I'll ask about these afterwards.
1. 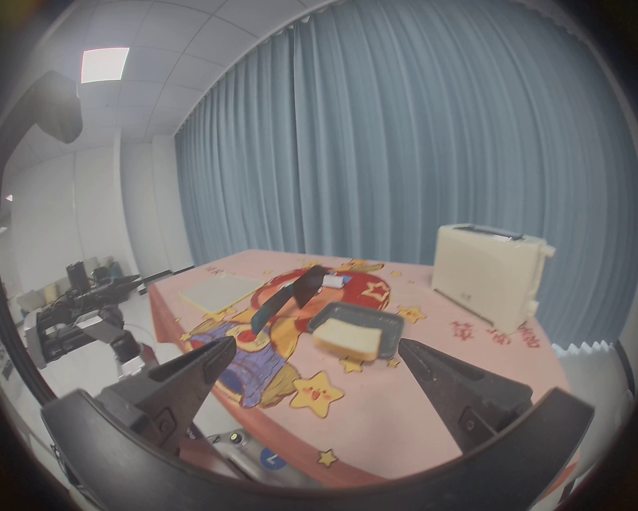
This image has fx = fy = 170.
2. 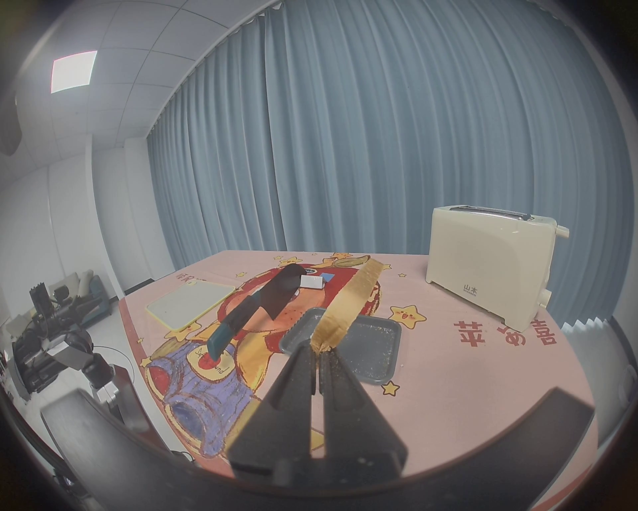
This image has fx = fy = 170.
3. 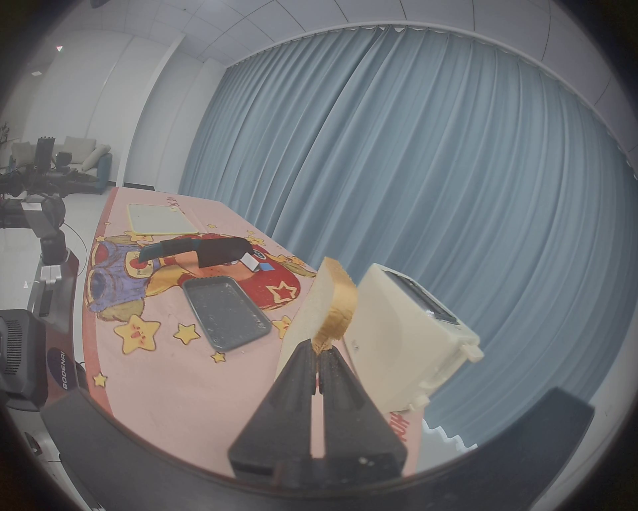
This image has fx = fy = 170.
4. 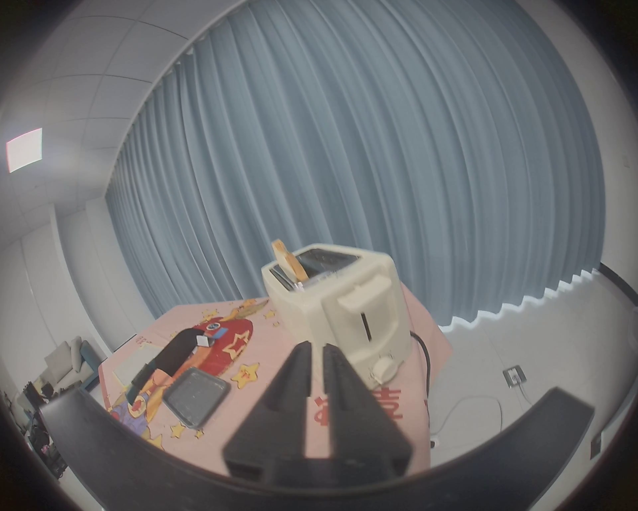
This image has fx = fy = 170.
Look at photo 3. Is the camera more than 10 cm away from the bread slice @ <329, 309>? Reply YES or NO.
NO.
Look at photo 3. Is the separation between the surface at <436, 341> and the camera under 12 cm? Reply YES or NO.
NO.
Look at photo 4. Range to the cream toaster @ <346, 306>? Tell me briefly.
The cream toaster @ <346, 306> sits 14 cm from the camera.
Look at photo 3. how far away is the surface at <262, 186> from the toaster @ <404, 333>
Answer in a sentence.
From the toaster @ <404, 333> to the surface at <262, 186> it is 153 cm.
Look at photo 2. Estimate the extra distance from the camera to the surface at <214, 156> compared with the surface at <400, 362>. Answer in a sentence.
The surface at <214, 156> is more remote from the camera than the surface at <400, 362> by 116 cm.
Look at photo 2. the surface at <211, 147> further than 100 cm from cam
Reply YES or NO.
YES.
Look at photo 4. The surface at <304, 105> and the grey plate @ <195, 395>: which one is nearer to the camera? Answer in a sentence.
Depth-wise, of the surface at <304, 105> and the grey plate @ <195, 395>, the nearer is the grey plate @ <195, 395>.
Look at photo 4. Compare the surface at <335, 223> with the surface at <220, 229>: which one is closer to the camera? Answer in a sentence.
When the surface at <335, 223> and the surface at <220, 229> are compared by distance to the camera, the closer is the surface at <335, 223>.
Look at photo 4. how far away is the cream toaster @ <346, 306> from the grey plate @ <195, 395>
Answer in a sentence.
From the grey plate @ <195, 395> to the cream toaster @ <346, 306> it is 34 cm.
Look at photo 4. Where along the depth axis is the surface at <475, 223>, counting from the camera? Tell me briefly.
The surface at <475, 223> sits 69 cm from the camera.
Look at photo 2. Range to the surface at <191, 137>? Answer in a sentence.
Along the camera's viewing axis, the surface at <191, 137> is 141 cm out.
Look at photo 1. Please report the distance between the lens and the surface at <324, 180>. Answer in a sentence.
Along the camera's viewing axis, the surface at <324, 180> is 113 cm out.
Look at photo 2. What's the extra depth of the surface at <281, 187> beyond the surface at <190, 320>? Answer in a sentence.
The extra depth of the surface at <281, 187> over the surface at <190, 320> is 81 cm.
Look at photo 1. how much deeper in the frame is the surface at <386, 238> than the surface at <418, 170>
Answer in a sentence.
The range offset of the surface at <386, 238> beyond the surface at <418, 170> is 22 cm.
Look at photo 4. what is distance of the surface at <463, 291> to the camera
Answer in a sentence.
The photo places the surface at <463, 291> at a depth of 87 cm.
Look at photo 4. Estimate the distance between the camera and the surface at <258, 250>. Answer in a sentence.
The z-distance from the camera to the surface at <258, 250> is 114 cm.
